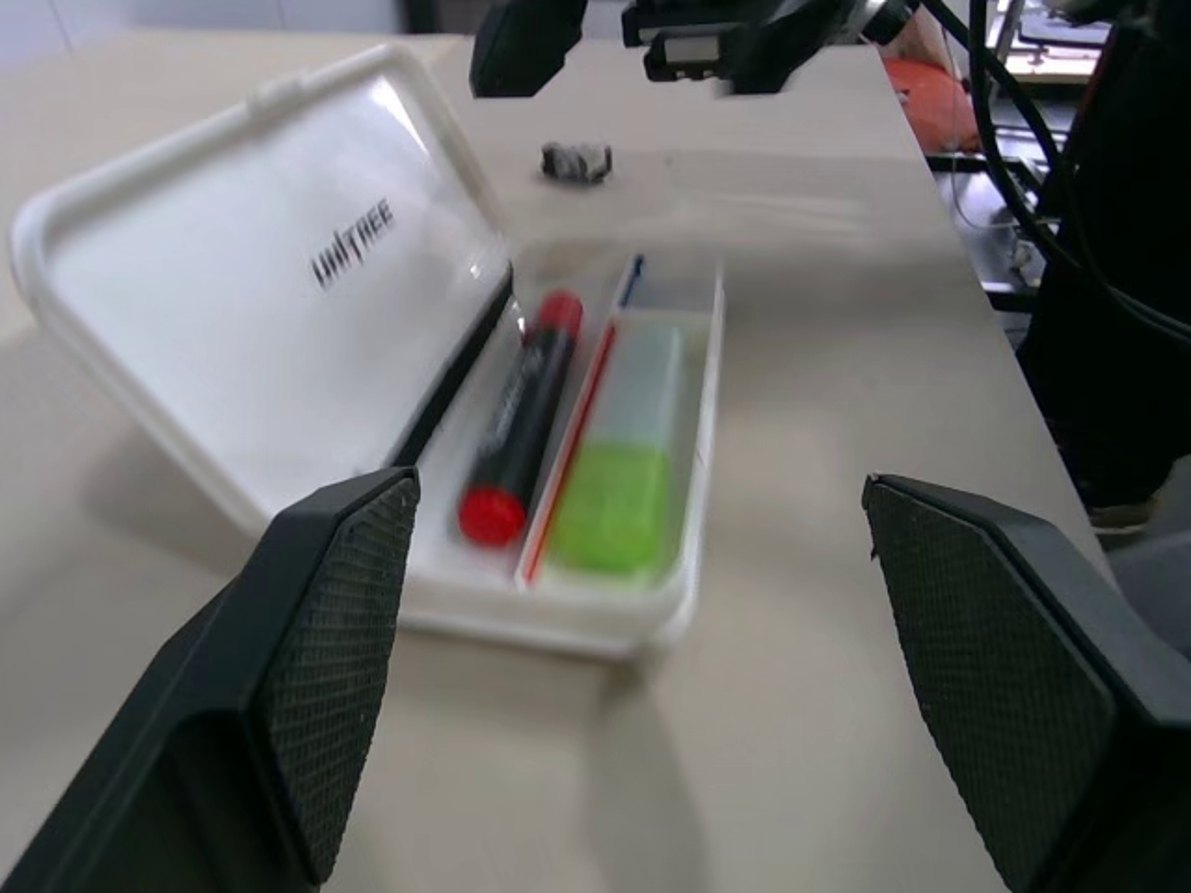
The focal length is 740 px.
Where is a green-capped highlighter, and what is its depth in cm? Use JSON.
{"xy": [609, 519], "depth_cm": 18.4}
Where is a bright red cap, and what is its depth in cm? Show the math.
Position in the image: (490, 512)
Opposite edges: (461, 512), (523, 522)
Apparent span = √((523 − 461)² + (522 − 512)²) = 63 px
Real span ≈ 1.6 cm
Distance from the camera = focal length × real span / apparent span = 740 × 1.6 / 63 = 18.8 cm
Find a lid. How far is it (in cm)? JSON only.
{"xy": [270, 278], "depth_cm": 17.5}
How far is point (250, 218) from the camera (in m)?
0.173
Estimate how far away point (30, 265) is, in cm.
12.7
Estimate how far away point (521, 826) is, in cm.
14.0
